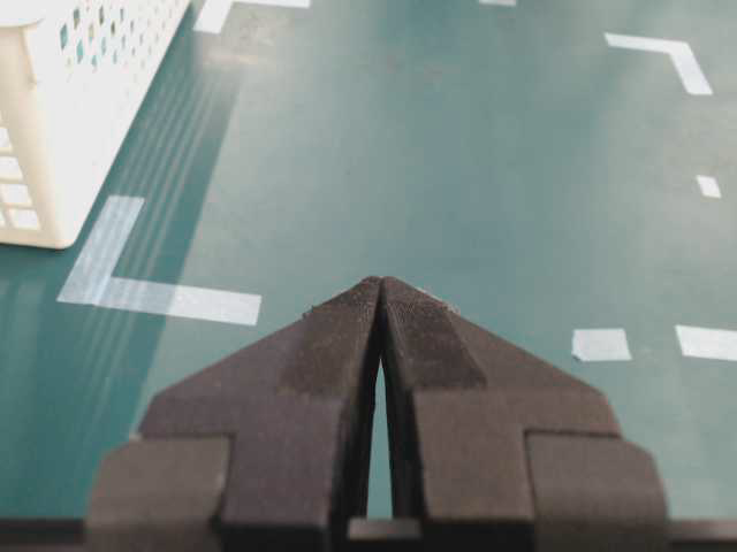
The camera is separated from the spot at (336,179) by 410 mm.
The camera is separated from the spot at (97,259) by 350 mm.
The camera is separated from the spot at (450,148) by 442 mm.
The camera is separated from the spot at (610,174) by 441 mm.
